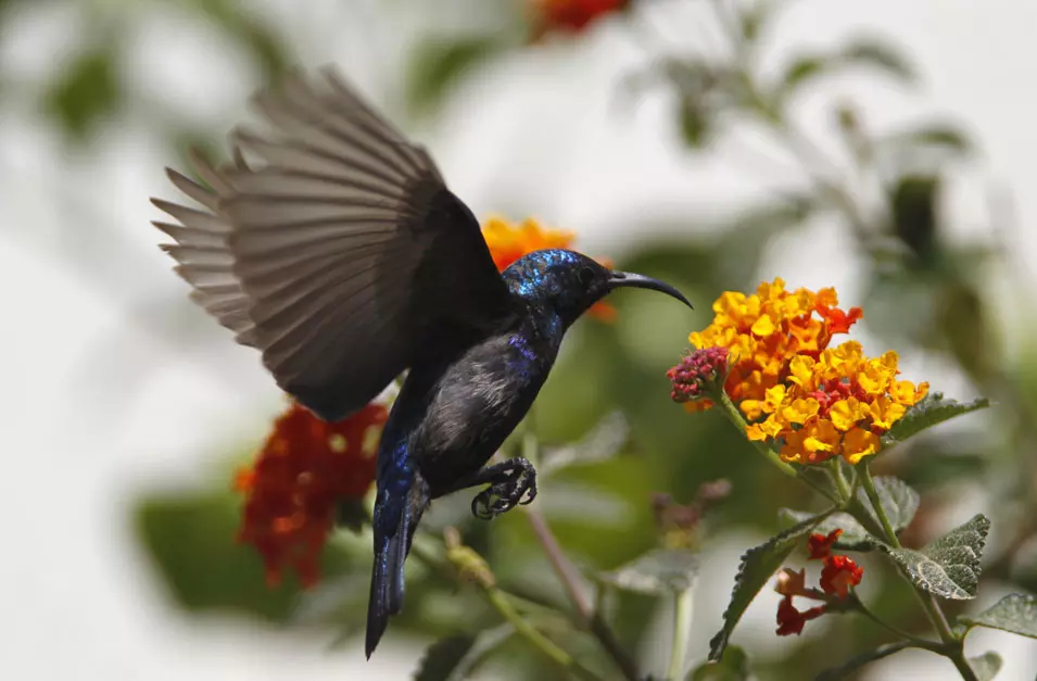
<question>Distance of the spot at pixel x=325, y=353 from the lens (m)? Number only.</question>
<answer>0.379</answer>
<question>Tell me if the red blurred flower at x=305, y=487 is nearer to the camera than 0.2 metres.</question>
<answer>No.</answer>
